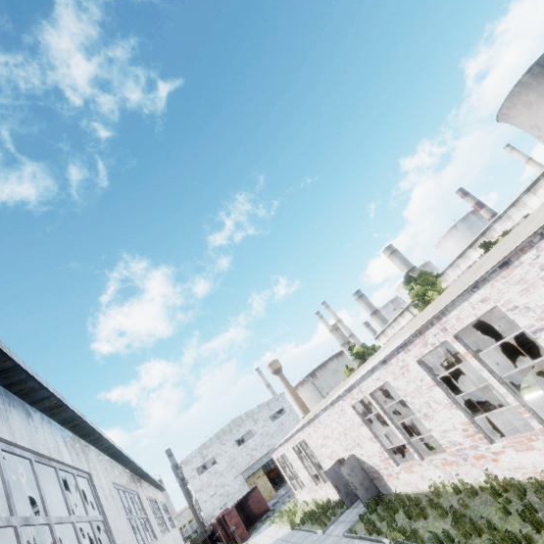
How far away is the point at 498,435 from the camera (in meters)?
9.54

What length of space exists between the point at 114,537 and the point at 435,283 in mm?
28861

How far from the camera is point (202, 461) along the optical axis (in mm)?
43993

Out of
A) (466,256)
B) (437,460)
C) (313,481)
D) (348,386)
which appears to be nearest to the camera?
(437,460)

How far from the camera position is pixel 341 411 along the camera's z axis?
15922mm

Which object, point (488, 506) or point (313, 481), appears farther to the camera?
point (313, 481)

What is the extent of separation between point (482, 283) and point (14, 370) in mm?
9910

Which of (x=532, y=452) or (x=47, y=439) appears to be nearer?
(x=47, y=439)

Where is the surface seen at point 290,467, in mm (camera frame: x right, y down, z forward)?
(1698, 17485, 27112)

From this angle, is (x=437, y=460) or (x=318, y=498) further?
(x=318, y=498)

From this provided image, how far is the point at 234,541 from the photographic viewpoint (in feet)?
100

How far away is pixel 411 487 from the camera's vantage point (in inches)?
526

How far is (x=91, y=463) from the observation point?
8.09m

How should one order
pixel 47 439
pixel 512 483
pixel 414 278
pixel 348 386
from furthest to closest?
pixel 414 278 → pixel 348 386 → pixel 512 483 → pixel 47 439

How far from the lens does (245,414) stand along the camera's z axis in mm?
48775

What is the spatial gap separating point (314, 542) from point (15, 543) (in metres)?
18.0

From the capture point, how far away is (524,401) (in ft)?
26.8

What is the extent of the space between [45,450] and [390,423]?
12262 mm

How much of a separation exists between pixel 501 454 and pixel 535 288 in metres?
5.67

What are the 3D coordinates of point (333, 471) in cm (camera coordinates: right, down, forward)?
(366, 1182, 1783)

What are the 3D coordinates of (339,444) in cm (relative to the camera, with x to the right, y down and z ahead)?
(390, 994, 1743)

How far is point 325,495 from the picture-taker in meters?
22.0

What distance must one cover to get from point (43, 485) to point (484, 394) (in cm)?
2166
